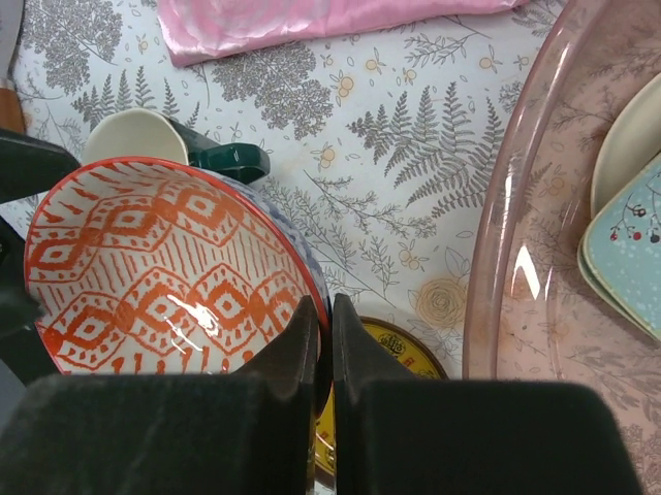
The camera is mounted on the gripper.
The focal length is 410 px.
[request] what depth is the point at (x=420, y=387) at
[reply] 0.033 metres
[request] please estimate depth for the point at (x=452, y=351)
[reply] 0.324 metres
[request] Quick one: depth of the point at (x=473, y=39)?
[reply] 0.308 metres
[request] Which one is closer up, the point at (x=485, y=213) or the point at (x=426, y=360)?
[reply] the point at (x=485, y=213)
[request] depth from camera for the point at (x=88, y=342)
[reply] 0.158 metres
[request] What's the distance from my viewpoint to the point at (x=573, y=260)?
[reply] 0.298 metres
